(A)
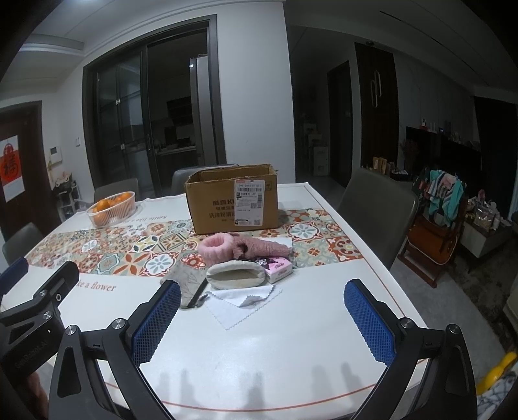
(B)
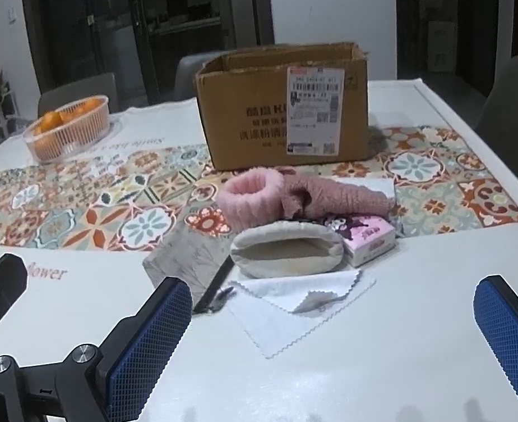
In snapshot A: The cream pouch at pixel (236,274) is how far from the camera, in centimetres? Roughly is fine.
35 centimeters

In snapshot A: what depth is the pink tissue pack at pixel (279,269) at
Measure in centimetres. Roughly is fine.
35 centimeters

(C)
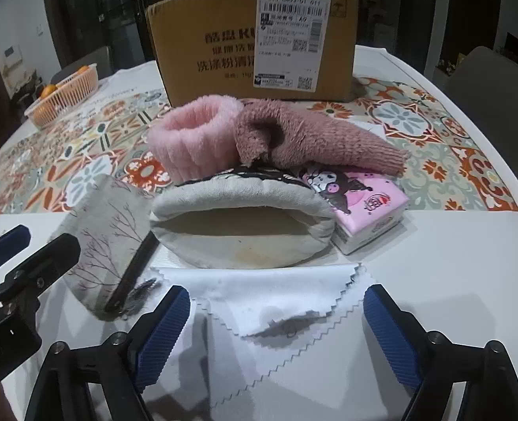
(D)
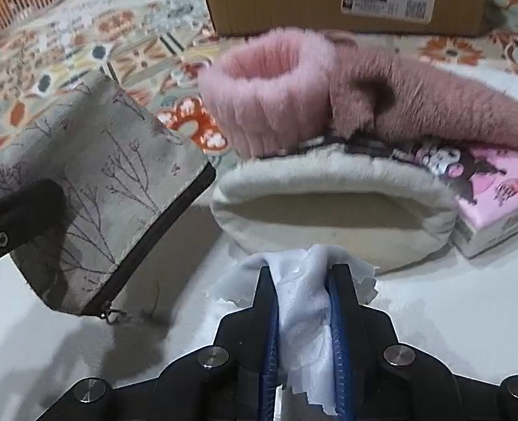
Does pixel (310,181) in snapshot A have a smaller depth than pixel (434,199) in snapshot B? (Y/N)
N

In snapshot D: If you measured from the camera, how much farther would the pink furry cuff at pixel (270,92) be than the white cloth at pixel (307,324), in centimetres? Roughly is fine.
8 centimeters

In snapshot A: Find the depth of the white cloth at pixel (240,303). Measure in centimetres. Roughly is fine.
31 centimeters

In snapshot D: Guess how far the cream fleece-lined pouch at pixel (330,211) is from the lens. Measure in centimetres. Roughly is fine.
17 centimeters

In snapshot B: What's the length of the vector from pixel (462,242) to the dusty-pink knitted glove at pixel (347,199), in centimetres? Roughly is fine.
13 centimeters

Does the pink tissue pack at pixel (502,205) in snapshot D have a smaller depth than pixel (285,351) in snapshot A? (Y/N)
Y

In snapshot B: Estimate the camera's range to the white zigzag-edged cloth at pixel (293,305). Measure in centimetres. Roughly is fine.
30 centimeters

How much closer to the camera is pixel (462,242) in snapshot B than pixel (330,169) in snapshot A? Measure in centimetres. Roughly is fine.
327 centimeters

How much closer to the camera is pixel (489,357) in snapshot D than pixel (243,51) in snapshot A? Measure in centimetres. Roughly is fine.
104 centimeters

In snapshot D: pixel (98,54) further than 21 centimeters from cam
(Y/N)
Y

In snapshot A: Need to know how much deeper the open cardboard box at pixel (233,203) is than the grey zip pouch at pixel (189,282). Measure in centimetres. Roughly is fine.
15 centimeters

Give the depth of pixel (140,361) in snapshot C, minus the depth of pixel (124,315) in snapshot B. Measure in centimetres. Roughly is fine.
-26 centimeters

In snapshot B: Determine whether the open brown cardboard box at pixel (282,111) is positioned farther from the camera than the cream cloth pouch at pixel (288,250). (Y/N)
Y

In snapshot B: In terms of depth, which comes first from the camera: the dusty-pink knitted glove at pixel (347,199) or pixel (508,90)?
the dusty-pink knitted glove at pixel (347,199)

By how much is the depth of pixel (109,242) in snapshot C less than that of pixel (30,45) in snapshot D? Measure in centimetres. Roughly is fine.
31 centimeters

